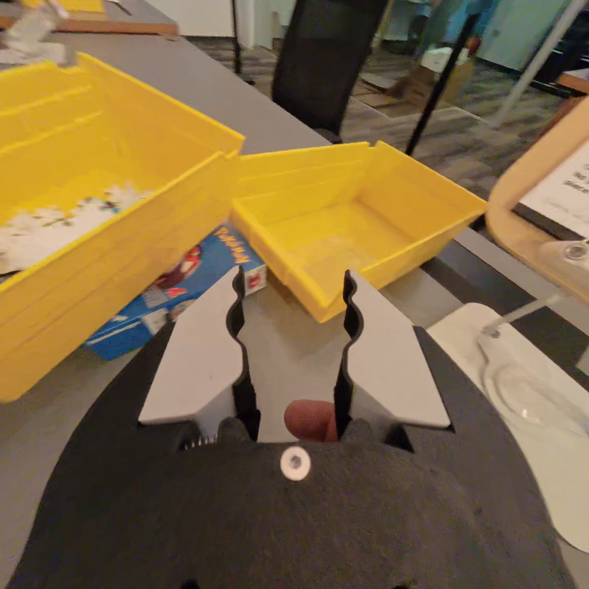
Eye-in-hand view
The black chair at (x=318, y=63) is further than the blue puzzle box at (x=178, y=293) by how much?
Roughly 25.9 inches farther from the camera.
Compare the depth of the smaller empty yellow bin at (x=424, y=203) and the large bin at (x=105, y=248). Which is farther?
My answer is the smaller empty yellow bin.
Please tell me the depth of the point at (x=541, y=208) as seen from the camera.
It's about 7.4 inches away.
